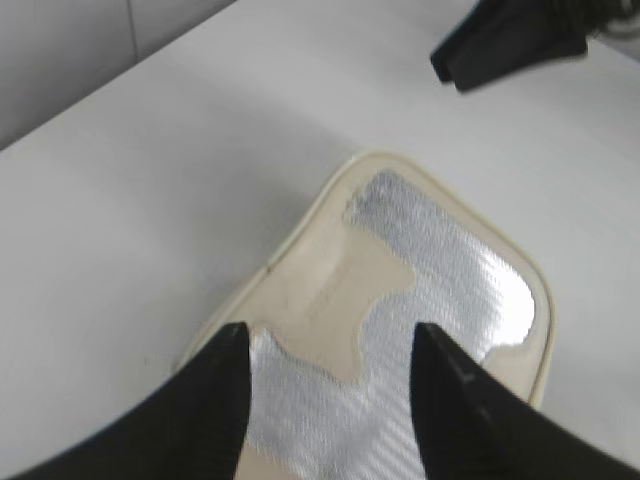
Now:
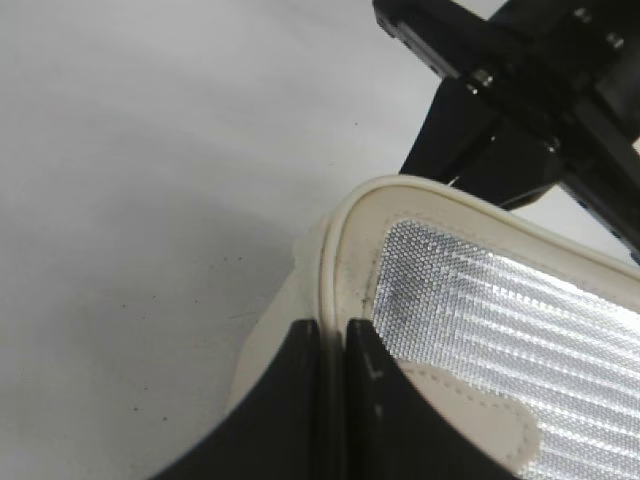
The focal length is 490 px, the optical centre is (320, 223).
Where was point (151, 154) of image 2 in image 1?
[257, 159]
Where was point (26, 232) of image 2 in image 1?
[177, 185]
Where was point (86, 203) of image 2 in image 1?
[213, 177]
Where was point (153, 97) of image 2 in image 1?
[268, 128]
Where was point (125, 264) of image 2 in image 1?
[224, 214]
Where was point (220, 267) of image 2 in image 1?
[279, 230]
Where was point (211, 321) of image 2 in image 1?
[264, 258]
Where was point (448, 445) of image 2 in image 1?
on the gripper
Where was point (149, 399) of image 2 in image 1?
[216, 289]
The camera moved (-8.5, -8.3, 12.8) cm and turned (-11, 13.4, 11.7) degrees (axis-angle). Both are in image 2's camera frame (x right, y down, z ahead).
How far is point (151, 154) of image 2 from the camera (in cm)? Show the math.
Same point in image 1: (257, 159)
Lens distortion: small
With the camera's turn undone = (257, 159) rotated by (11, -13.4, -11.7) degrees = (106, 81)
Disparity in y = 81 - 154 = -73 px
Pixels from centre = 81 - 223 = -142 px
Depth = (focal length * move down - pixels from centre * move ahead) / disparity = (490 * (-8.3) - (-142) * 12.8) / (-73) = (-4067 - (-1817.6)) / (-73) = -2249.4 / (-73) = 30.8 cm
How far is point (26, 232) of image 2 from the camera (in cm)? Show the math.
Same point in image 1: (177, 185)
Lens distortion: small
With the camera's turn undone = (177, 185) rotated by (11, -13.4, -11.7) degrees = (18, 126)
Disparity in y = 126 - 232 = -106 px
Pixels from centre = 126 - 223 = -97 px
Depth = (focal length * move down - pixels from centre * move ahead) / disparity = (490 * (-8.3) - (-97) * 12.8) / (-106) = (-4067 - (-1241.6)) / (-106) = -2825.4 / (-106) = 26.7 cm
